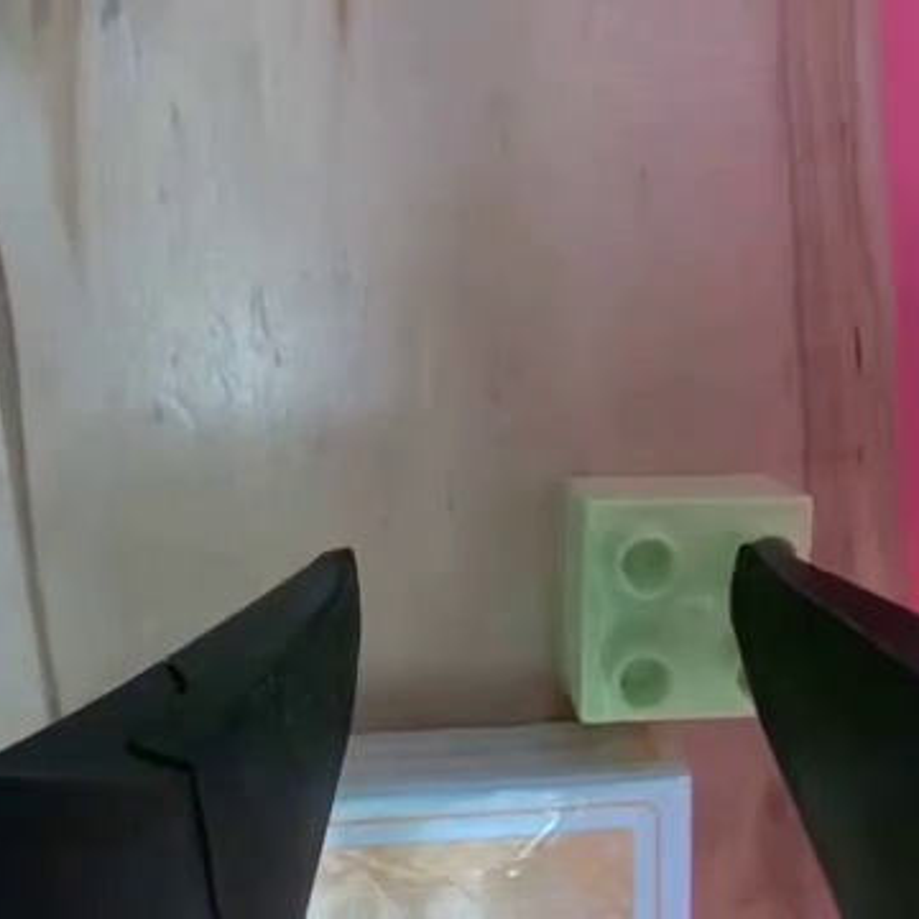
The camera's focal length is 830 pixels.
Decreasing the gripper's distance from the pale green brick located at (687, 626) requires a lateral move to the right.
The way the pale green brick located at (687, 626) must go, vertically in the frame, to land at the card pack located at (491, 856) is down.
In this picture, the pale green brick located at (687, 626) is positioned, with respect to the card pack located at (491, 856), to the right.
